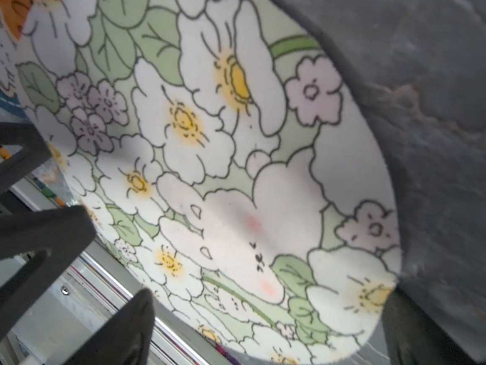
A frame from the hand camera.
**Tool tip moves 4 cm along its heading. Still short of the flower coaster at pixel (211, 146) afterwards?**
nope

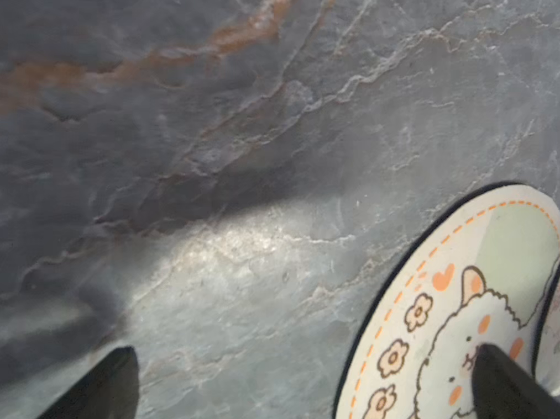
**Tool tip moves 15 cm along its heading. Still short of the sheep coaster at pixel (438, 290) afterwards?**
nope

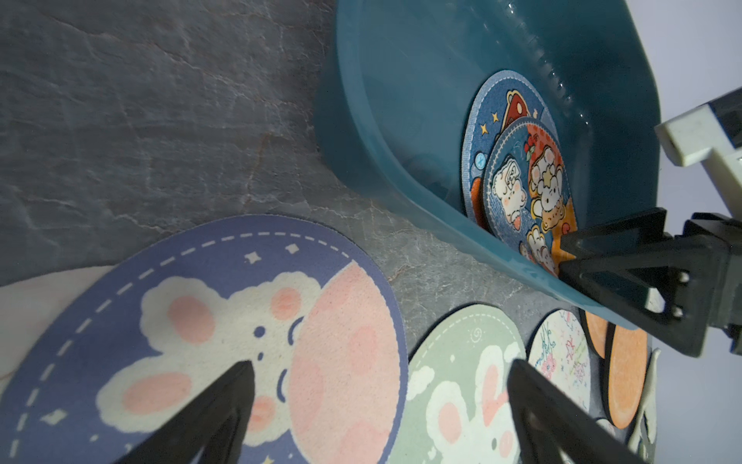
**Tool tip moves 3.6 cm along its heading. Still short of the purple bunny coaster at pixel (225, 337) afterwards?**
nope

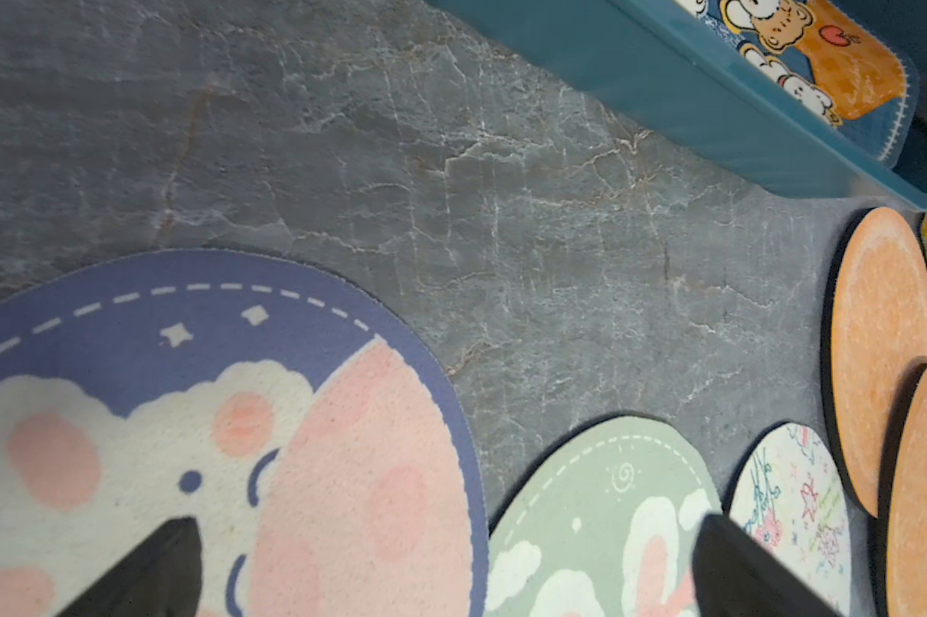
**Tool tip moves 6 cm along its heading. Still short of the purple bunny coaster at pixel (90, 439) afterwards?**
nope

